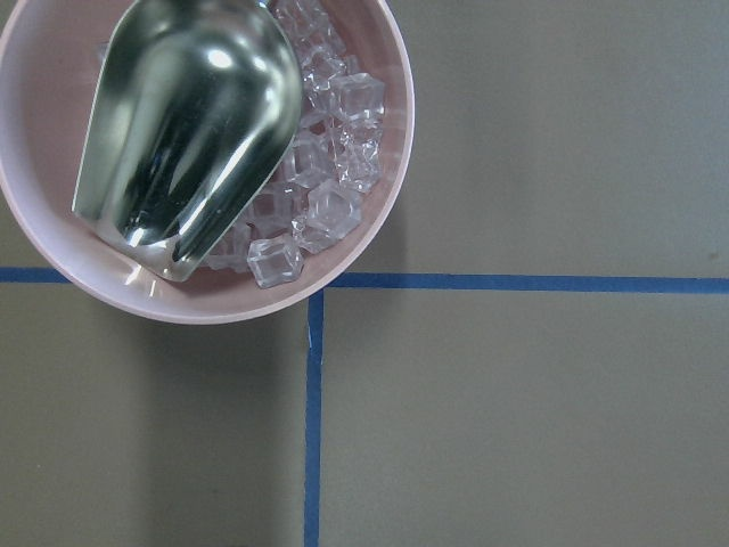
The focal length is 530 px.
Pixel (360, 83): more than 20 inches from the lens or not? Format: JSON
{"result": false}

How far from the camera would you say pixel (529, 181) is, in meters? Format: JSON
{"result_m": 0.346}

